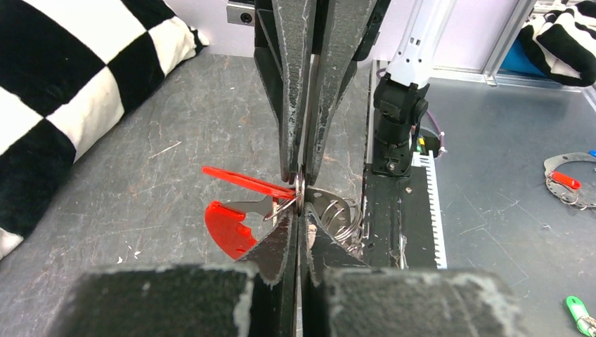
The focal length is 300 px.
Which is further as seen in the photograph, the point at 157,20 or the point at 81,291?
the point at 157,20

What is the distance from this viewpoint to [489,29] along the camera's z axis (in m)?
0.709

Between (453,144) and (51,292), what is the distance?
0.718 m

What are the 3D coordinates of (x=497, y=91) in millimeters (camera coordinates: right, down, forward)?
(475, -190, 732)

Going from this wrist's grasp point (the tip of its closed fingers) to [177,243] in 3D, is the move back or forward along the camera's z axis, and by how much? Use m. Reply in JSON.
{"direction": "forward", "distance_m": 0.320}

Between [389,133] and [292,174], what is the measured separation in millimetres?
486

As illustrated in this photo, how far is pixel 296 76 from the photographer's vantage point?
4.25 inches

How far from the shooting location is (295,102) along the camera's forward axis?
110 millimetres

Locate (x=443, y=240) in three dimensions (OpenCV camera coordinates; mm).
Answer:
(221, 111, 473)

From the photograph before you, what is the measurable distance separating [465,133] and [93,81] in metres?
0.720

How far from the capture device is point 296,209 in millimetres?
128

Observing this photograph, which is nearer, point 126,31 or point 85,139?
point 85,139

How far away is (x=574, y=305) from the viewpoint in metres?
0.405

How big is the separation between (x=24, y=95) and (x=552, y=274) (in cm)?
82.0

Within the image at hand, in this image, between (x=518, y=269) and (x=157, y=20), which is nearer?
(x=518, y=269)

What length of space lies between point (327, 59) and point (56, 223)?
57.5 centimetres

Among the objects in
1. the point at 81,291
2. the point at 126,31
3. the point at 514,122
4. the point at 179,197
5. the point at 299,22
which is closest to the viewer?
the point at 81,291

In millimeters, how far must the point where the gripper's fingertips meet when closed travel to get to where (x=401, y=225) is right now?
384

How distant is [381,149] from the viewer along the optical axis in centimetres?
58.3

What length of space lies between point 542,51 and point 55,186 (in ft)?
3.392

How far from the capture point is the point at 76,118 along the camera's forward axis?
0.497 m

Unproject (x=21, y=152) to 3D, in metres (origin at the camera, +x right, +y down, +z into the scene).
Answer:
(-0.409, -0.025, 0.437)

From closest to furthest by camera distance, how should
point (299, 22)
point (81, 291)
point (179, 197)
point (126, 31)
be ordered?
1. point (81, 291)
2. point (299, 22)
3. point (179, 197)
4. point (126, 31)

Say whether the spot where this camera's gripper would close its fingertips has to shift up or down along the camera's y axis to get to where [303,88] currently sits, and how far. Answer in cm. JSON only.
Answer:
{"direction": "up", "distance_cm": 4.8}

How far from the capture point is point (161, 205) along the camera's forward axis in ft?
1.688

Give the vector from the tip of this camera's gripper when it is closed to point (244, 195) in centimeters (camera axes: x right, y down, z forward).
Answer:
(-10.0, 2.7, 38.0)

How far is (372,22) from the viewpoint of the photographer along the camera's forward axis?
144 mm
